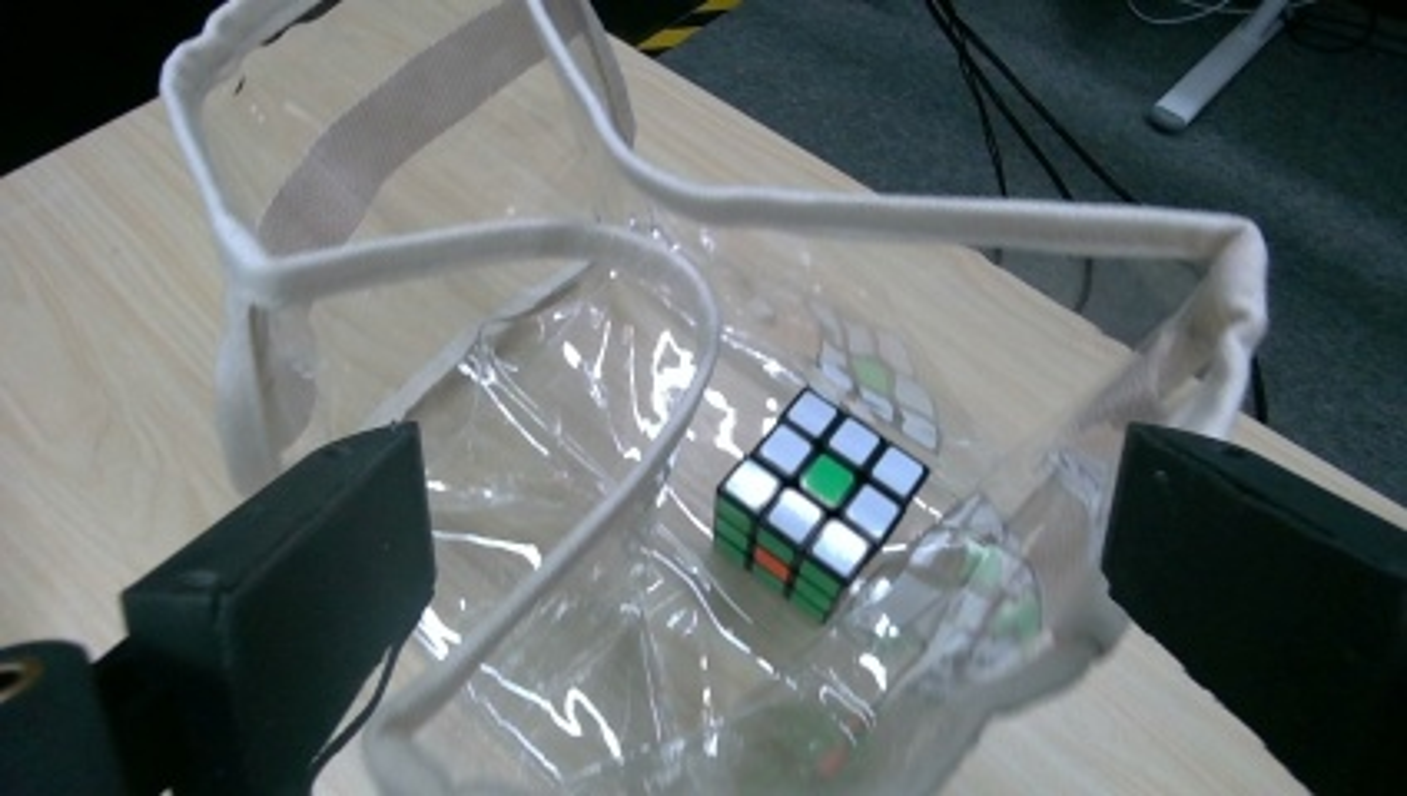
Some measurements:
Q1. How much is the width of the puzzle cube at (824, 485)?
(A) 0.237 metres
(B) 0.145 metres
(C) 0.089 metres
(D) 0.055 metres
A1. (D)

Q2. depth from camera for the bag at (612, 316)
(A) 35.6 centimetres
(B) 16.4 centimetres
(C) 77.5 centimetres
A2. (A)

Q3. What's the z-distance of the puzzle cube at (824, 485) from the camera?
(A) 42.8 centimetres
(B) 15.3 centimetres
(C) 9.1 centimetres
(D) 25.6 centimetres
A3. (D)

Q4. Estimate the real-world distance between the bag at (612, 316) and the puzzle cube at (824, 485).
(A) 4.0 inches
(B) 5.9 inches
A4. (B)

